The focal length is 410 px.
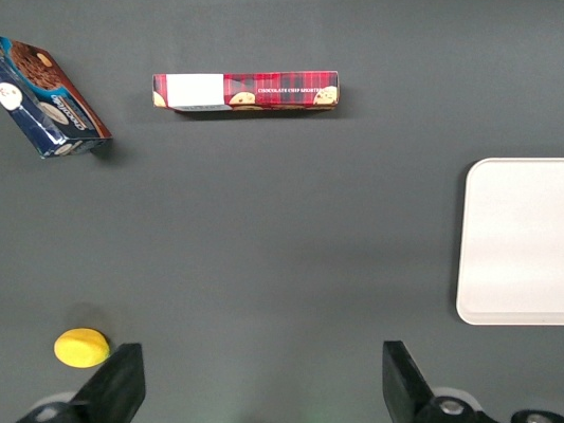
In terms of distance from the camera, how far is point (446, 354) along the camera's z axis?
24.74 inches

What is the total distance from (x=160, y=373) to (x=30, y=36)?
1.698ft

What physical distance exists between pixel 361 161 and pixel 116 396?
0.477 metres

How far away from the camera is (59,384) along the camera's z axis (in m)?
0.665

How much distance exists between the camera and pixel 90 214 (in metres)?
0.592

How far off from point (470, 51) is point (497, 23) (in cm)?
4.5

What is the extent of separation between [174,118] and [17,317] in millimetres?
399

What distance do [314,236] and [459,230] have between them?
8.13 inches

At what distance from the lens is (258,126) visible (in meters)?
0.553

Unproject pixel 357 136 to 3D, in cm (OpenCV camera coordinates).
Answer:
(10.1, -10.0, 55.1)

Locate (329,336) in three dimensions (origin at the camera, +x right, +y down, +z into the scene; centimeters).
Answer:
(7.4, 19.3, 63.0)

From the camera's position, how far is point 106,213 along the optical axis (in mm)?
591

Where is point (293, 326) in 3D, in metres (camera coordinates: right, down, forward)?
(0.018, 0.176, 0.628)

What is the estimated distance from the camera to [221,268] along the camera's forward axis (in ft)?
1.992

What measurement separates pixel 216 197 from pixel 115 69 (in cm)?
21.3

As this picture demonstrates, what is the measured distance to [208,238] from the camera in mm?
596

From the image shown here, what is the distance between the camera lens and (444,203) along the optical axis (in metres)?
0.569

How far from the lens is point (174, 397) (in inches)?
26.24
